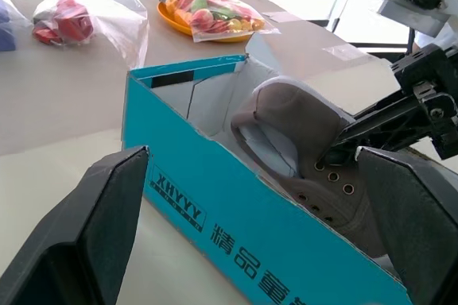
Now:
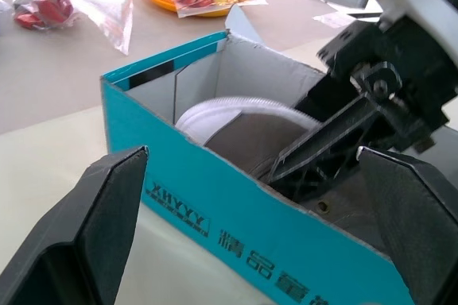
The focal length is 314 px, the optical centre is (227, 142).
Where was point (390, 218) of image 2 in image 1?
on the gripper
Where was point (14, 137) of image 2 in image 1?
[26, 157]
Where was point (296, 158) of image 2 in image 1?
moved
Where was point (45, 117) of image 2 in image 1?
[58, 137]
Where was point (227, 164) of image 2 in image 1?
moved
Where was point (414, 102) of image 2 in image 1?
moved
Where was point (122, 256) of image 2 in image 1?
on the gripper
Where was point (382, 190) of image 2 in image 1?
on the gripper
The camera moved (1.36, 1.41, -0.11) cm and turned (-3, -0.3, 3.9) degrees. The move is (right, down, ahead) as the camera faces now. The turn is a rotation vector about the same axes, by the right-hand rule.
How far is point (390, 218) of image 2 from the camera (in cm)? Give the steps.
In image 1: it moves with the camera, so can't triangulate
Estimated depth ≈ 8.6 cm
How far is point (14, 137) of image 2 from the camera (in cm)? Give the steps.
In image 1: (26, 157)
Lens distortion: small
With the camera's turn undone = (26, 157) rotated by (3, 0.3, -3.9) degrees = (30, 154)
Parallax in y = 154 − 137 = 17 px
Pixels from centre = 154 − 142 = 12 px
Depth = (focal length × move down − pixels from centre × move ahead) ÷ parallax = (314 × 1.41 − 12 × (-0.11)) ÷ 17 = (442.74 − (-1.32)) ÷ 17 = 444.06 ÷ 17 = 26.1 cm
